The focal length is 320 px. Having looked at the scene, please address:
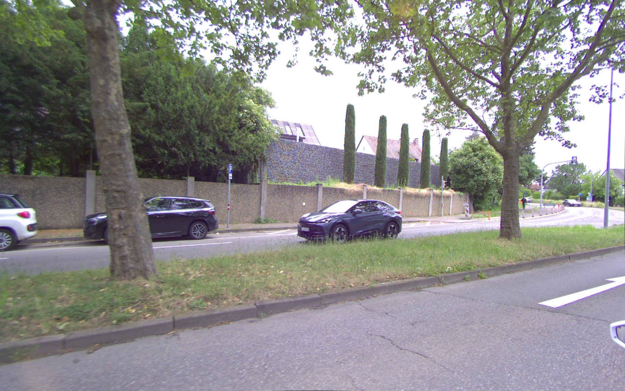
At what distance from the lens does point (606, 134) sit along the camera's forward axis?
1648cm

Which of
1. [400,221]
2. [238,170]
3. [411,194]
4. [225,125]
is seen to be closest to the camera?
[400,221]

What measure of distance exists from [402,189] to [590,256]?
16.6m

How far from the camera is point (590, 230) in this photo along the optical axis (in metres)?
13.5

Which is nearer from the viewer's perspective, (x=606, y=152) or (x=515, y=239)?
(x=515, y=239)

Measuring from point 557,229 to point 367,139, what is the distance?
1908 inches

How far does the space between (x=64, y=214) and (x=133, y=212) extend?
11.1m

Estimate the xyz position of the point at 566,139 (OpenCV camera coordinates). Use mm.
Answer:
(8831, -1960, 11231)

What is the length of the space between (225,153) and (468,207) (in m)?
27.1

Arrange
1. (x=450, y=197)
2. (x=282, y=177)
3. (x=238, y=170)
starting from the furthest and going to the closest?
(x=450, y=197)
(x=282, y=177)
(x=238, y=170)

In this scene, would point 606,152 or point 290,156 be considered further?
point 290,156

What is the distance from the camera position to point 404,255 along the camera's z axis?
273 inches

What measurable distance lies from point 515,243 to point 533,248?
0.41 m

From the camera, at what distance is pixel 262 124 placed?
1987cm

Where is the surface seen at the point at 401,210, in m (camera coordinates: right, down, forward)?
(3.58, 0.50, 13.28)

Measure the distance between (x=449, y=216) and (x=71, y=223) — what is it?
26.1 m

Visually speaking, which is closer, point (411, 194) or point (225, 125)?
point (225, 125)

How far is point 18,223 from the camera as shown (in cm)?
932

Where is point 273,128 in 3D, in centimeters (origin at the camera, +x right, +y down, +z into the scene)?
(-273, -435, 2100)

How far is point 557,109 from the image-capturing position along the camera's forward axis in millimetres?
12719

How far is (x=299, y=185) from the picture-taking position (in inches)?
770

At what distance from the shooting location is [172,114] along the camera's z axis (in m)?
14.6

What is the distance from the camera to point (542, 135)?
1143 centimetres
